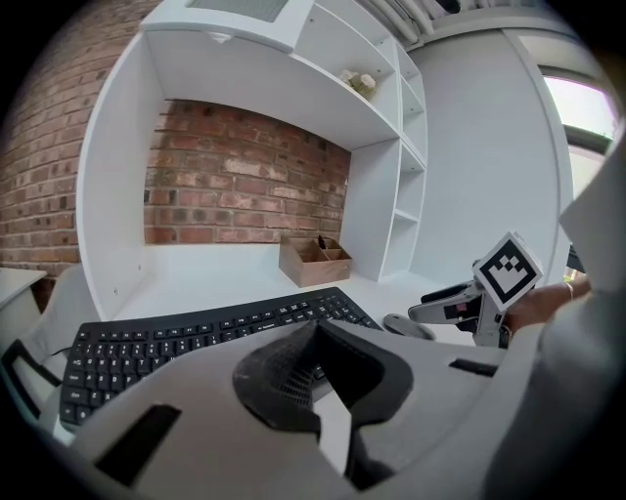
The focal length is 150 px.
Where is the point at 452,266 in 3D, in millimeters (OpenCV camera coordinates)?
(593, 76, 499)

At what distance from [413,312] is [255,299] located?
314 millimetres

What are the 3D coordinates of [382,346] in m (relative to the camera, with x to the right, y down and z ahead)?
(0.036, 0.052, 0.066)

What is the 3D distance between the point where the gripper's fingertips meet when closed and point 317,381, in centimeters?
9.6

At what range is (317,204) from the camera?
638 mm

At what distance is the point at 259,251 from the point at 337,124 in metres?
0.494

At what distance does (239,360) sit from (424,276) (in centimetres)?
77.8

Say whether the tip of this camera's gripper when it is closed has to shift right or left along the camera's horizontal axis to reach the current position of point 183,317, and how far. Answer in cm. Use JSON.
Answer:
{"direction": "left", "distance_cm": 17.8}

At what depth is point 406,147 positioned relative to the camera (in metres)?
0.416

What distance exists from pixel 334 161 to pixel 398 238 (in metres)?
0.486

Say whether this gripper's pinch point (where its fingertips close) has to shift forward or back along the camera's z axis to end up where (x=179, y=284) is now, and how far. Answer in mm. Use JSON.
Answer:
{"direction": "forward", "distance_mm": 178}

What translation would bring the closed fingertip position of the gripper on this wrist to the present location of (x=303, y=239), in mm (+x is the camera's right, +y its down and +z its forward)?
(-44, -83, 374)

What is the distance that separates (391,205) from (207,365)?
0.535 metres

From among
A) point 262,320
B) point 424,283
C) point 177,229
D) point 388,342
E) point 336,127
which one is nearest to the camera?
point 388,342

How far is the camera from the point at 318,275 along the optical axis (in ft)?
1.345

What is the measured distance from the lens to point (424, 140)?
52.1 cm

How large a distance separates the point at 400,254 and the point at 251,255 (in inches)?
26.10

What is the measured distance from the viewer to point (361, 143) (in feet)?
1.603

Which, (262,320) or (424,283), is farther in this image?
(424,283)

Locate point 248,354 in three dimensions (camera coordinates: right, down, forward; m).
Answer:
(-0.033, 0.054, 0.061)

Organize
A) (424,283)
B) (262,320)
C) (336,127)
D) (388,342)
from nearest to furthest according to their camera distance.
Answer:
(388,342) → (262,320) → (336,127) → (424,283)

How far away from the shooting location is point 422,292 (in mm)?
435

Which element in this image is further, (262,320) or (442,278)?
(442,278)

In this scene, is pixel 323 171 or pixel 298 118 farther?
pixel 323 171

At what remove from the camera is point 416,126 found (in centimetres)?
52.5

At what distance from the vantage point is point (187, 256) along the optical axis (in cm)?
34.3

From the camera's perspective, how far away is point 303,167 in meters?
0.556
